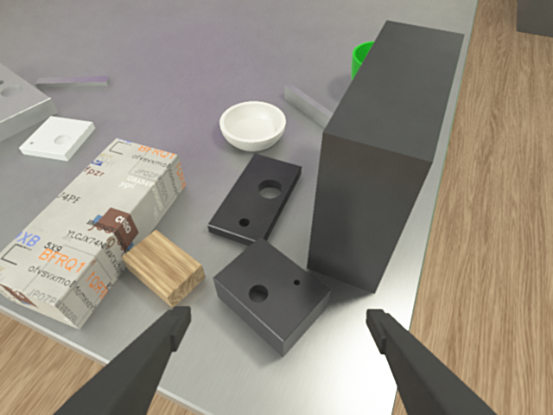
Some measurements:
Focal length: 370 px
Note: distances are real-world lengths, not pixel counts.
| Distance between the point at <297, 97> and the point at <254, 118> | 6 cm |
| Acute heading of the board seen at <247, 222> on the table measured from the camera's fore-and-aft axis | 22° |
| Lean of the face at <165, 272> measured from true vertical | 90° |
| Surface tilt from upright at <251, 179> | 90° |
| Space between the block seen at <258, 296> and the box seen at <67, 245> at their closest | 9 cm |
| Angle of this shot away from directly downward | 40° |
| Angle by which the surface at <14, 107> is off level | 0° |
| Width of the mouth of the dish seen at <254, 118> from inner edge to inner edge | 7 cm |
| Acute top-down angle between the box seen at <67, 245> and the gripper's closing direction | 70° |
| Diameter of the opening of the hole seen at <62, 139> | 2 cm |
